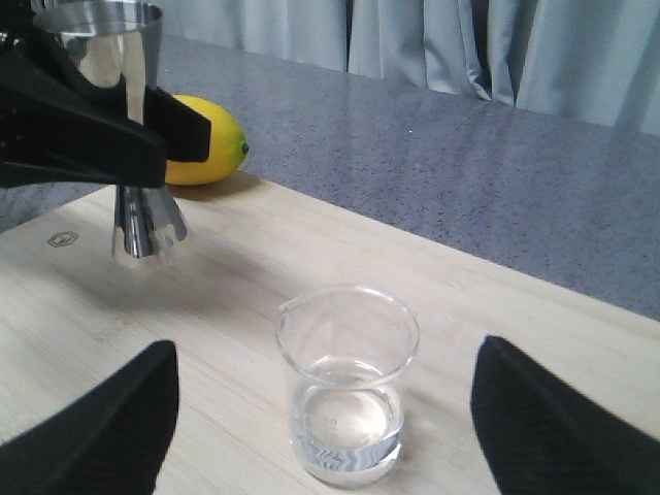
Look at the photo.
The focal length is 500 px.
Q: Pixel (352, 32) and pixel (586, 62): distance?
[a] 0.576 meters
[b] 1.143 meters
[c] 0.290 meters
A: [c]
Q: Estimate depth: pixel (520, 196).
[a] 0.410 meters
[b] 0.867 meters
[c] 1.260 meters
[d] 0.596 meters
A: [a]
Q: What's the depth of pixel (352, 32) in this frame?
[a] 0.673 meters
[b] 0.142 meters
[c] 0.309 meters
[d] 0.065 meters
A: [a]
